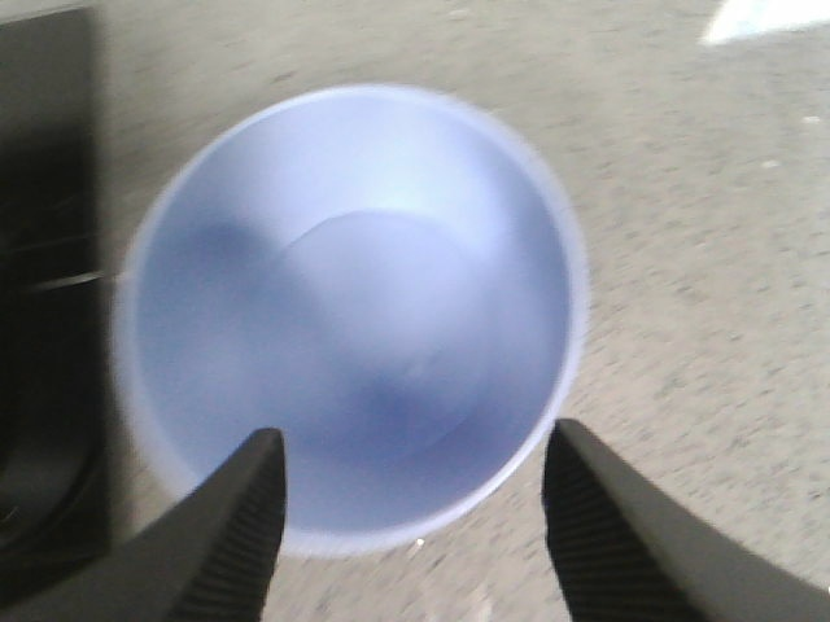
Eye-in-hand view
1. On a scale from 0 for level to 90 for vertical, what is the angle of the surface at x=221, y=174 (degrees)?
75
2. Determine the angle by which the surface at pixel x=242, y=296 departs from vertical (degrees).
26
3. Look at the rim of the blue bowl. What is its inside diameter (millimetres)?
144
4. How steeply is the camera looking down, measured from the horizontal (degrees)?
74
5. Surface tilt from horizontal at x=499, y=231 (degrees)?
65
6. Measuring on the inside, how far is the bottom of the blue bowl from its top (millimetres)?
66
